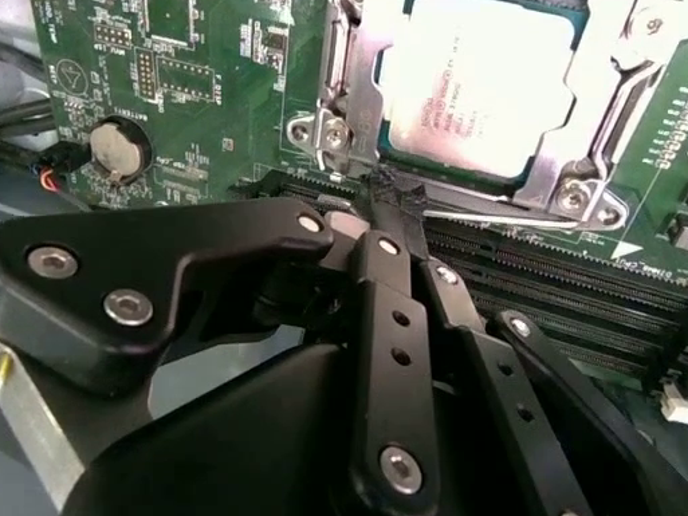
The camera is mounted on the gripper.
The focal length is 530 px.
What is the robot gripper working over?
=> It is working over a green computer motherboard.
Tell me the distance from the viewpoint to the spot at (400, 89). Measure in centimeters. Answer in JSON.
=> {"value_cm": 14.1}
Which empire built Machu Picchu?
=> The Inca Empire
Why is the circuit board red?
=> It isn't red; it's green.
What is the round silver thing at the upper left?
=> It is a coin cell battery in a black holder.
